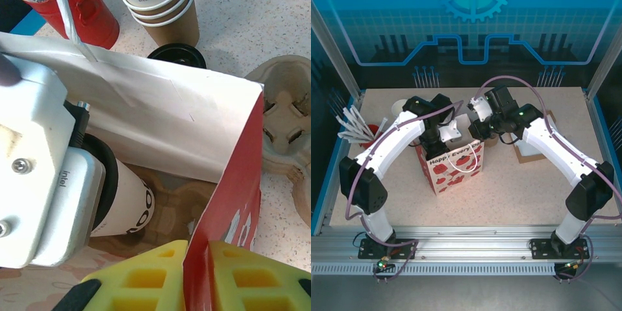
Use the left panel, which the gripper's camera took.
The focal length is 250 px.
The loose lid at (176, 55) sits 31 cm from the gripper's fingertips.
